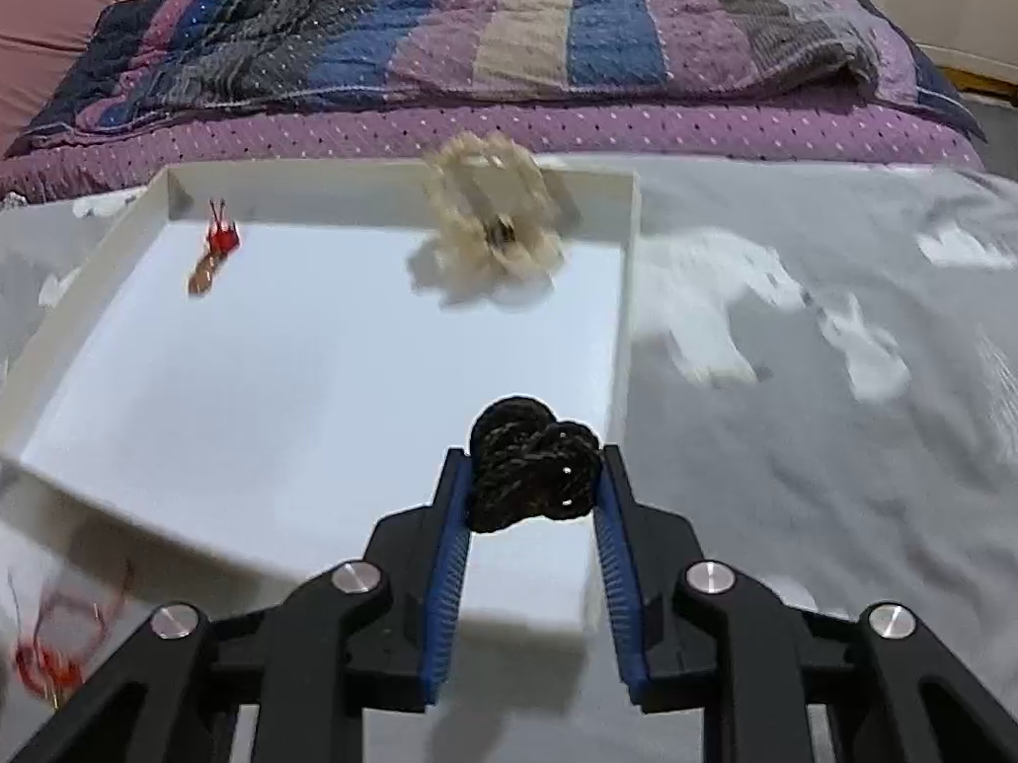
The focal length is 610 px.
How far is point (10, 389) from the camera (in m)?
0.251
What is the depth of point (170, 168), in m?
0.378
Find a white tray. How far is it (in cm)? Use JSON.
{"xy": [256, 420], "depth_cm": 27.1}
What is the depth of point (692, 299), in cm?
30.2
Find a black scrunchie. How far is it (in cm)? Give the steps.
Pixel: (535, 465)
Edges: (473, 464), (600, 464)
Size in pixels = 600 − 473 = 127 px
Actual size ≈ 2.5 cm
Depth = focal length × actual size / size in pixels = 610 × 2.5 / 127 = 12.0 cm
